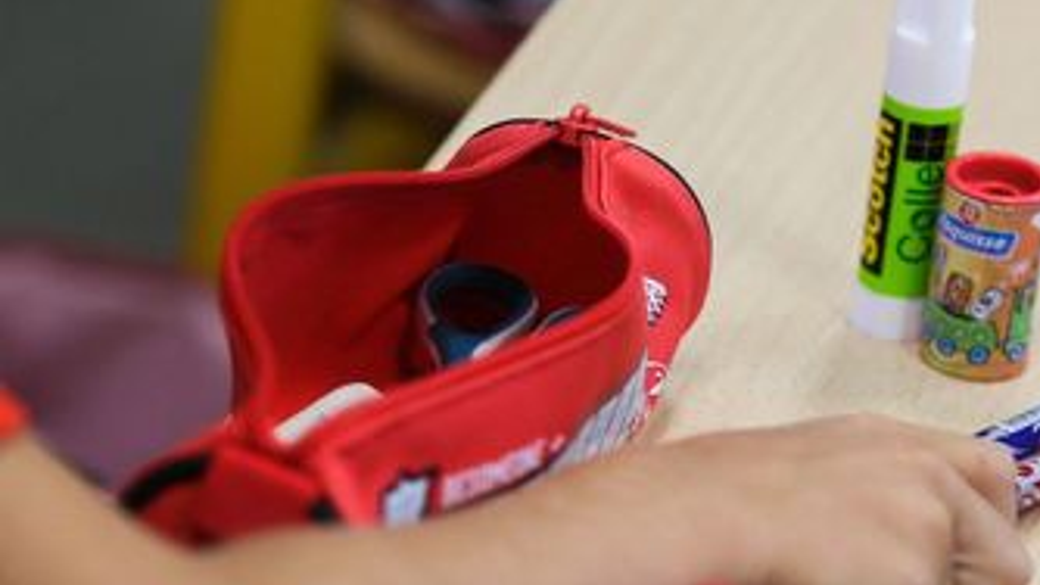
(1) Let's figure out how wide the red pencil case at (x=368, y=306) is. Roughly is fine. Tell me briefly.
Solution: The red pencil case at (x=368, y=306): about 84 millimetres.
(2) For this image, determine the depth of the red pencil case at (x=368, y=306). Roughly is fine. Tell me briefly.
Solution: Estimated at 945 millimetres.
